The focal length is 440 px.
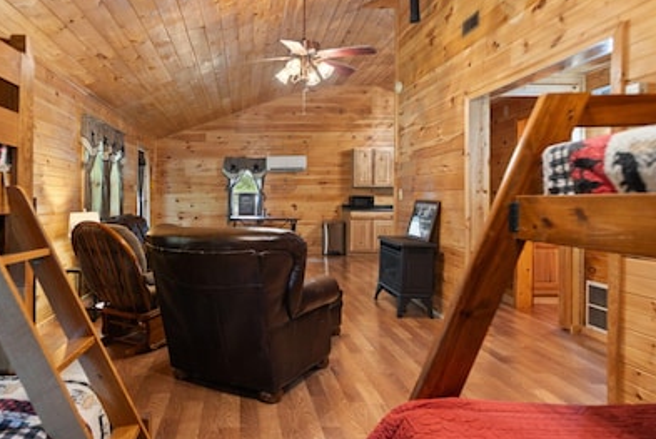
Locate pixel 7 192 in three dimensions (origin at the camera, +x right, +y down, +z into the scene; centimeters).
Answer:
(-103, -8, 128)

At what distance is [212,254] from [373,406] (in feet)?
4.00

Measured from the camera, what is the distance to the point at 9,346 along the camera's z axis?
940 mm

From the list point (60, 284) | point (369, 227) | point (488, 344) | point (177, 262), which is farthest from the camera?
point (369, 227)

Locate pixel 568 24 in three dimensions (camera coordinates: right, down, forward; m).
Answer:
(1.31, -1.10, 2.69)

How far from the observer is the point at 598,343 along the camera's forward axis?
3937 mm

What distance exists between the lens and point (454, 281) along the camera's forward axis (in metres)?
4.04

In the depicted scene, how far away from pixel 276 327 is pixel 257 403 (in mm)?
448

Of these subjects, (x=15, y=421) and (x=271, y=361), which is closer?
(x=15, y=421)

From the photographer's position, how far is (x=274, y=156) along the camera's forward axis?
897 centimetres

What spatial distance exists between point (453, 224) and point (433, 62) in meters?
1.55

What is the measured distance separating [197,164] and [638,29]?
7.63 meters

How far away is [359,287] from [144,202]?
13.8 feet

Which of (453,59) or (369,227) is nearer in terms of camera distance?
(453,59)

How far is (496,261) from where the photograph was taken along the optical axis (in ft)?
3.43

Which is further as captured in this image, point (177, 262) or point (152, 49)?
point (152, 49)

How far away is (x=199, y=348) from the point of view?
103 inches

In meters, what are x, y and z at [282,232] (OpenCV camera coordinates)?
(-0.26, 0.07, 2.38)

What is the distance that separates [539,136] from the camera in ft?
3.35

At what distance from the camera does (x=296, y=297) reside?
101 inches

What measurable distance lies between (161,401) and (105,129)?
390cm

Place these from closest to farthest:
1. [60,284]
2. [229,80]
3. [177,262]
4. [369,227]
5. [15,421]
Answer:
[15,421]
[60,284]
[177,262]
[229,80]
[369,227]

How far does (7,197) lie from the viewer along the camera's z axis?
50.6 inches
